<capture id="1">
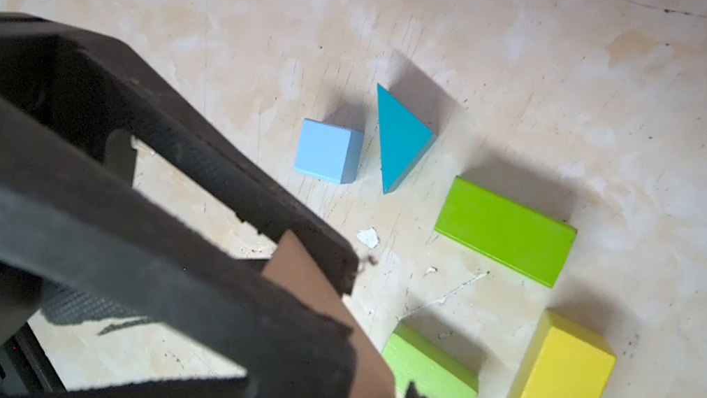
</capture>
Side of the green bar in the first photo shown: right.
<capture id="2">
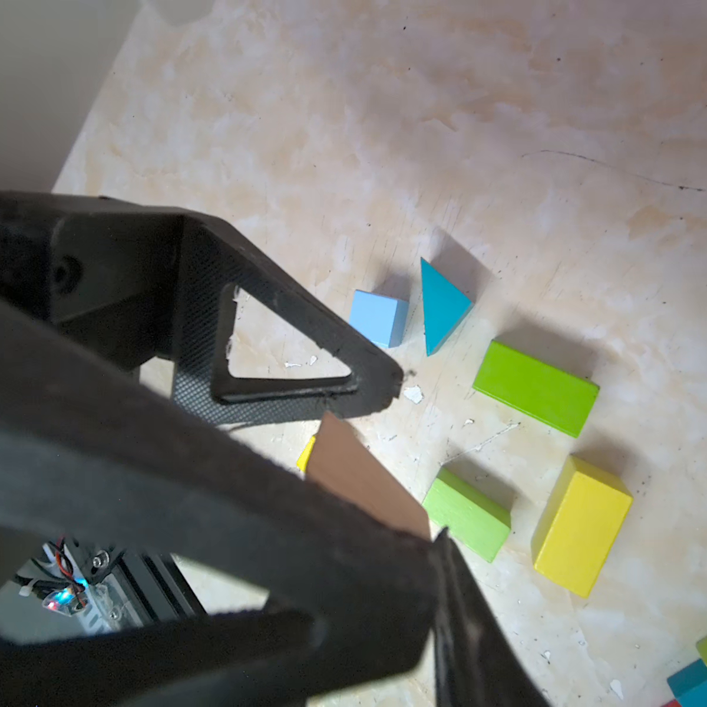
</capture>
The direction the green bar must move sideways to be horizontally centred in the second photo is left.
